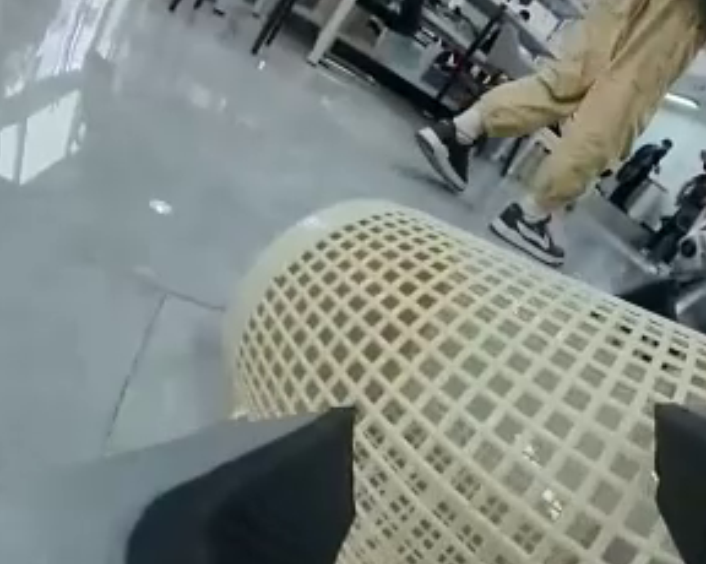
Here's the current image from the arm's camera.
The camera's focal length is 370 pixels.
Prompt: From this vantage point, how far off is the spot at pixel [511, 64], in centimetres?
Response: About 174.1 centimetres.

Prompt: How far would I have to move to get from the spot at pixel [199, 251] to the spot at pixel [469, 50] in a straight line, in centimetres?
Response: About 245.6 centimetres.

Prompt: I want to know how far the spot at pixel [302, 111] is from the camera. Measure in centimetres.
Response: About 101.2 centimetres.

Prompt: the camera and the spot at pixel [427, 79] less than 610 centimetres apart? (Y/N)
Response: Y.

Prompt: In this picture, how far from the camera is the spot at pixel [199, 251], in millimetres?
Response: About 413 millimetres.

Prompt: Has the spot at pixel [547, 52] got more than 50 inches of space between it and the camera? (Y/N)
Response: Y.

